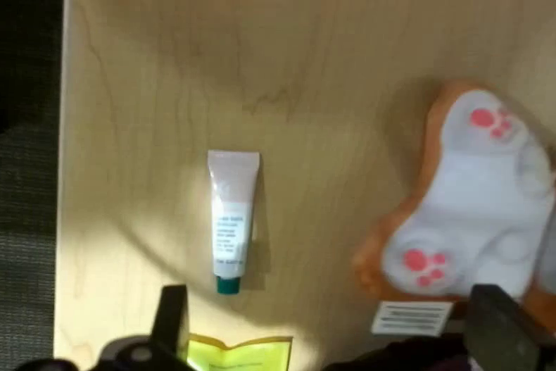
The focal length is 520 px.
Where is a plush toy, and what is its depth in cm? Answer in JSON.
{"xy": [484, 204], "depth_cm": 20.7}
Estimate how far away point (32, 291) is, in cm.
107.2
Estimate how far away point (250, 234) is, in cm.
25.8
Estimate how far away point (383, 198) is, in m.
0.259
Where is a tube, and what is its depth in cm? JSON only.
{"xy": [231, 211], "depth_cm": 25.2}
